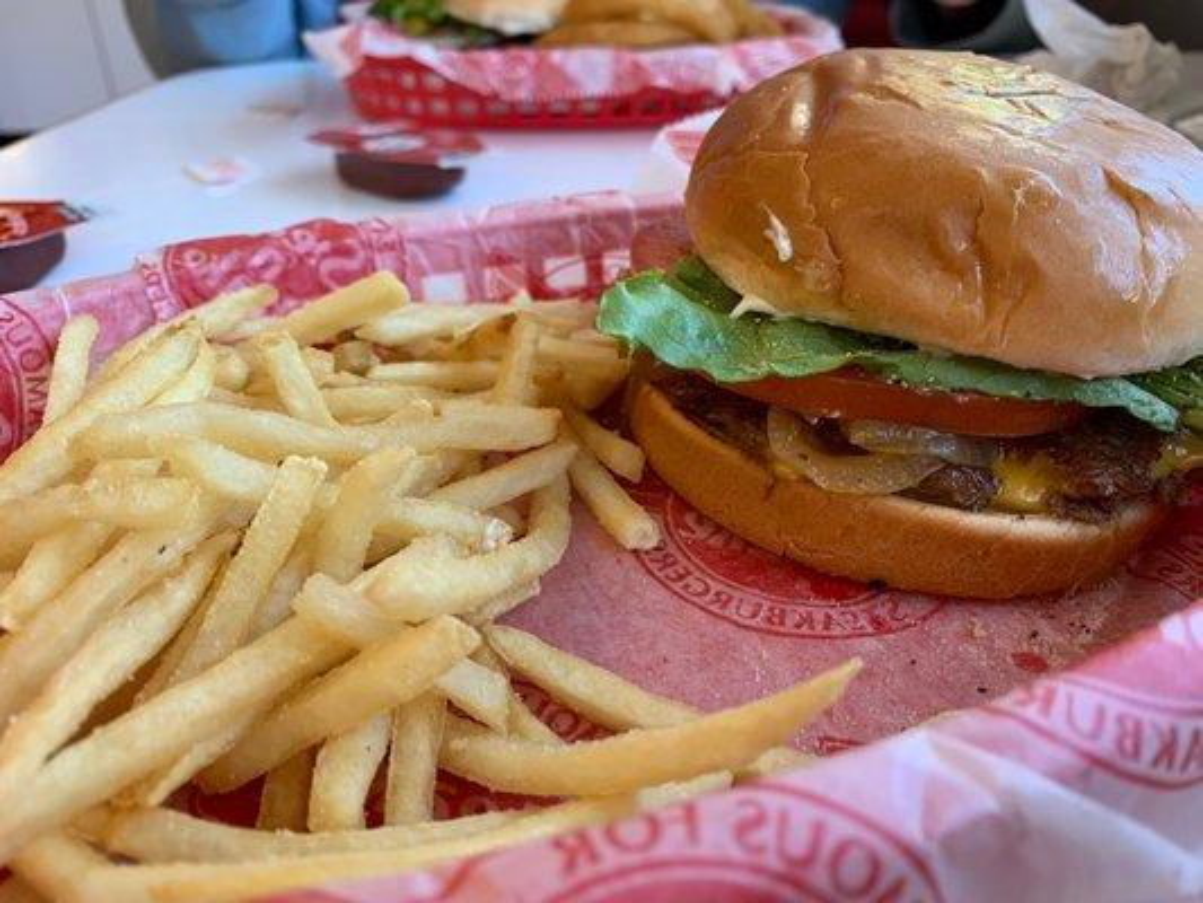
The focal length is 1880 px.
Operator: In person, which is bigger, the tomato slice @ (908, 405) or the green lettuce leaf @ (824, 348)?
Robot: The green lettuce leaf
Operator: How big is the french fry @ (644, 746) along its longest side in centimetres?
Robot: 7.0 cm
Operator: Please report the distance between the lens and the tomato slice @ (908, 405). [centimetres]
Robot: 41.1 cm
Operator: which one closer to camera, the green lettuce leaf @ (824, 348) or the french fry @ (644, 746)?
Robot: The french fry
